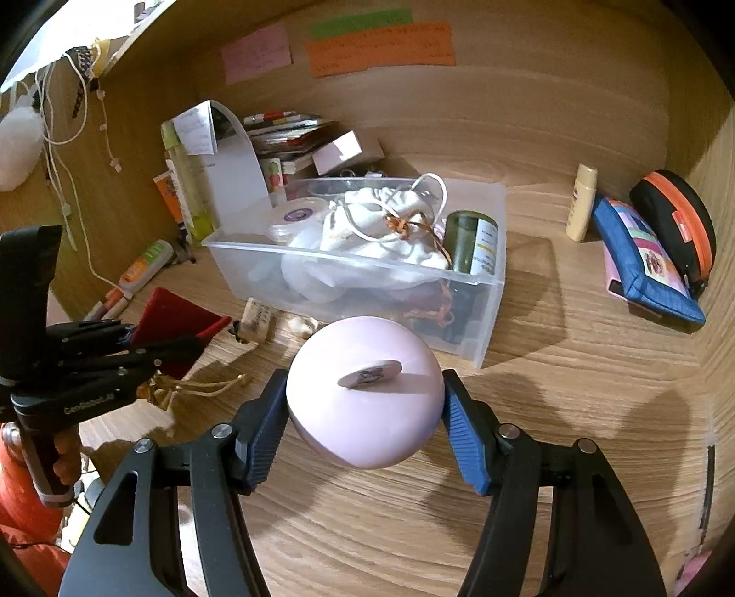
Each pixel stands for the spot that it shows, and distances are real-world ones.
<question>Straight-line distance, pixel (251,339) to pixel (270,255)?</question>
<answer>7.2 cm</answer>
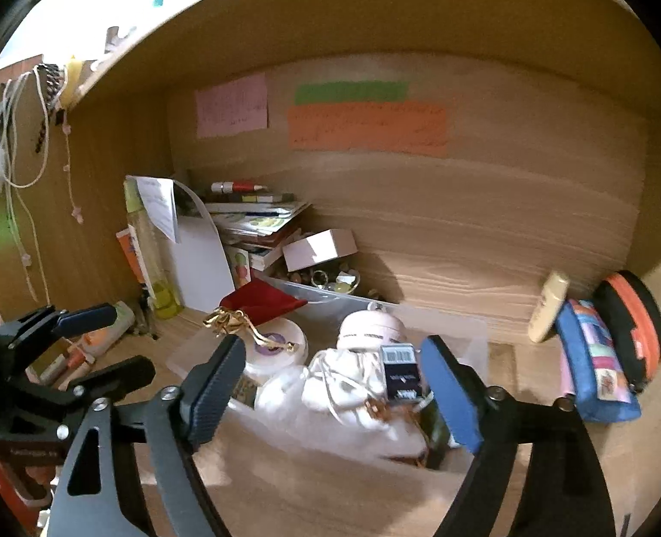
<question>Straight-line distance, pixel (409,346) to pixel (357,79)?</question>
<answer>29.6 cm</answer>
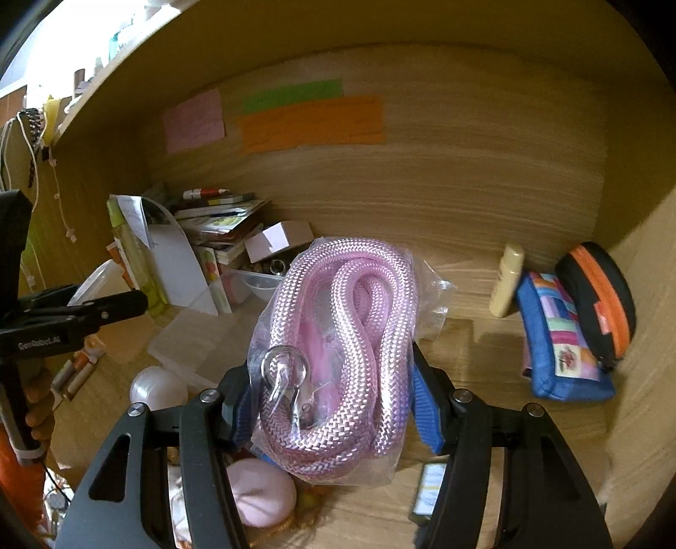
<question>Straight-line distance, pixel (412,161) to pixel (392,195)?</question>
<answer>5.2 cm</answer>
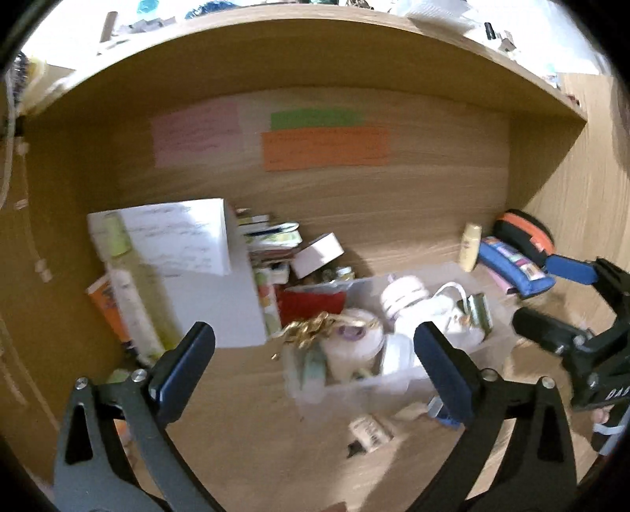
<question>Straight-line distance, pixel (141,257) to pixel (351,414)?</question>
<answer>27.9 cm</answer>
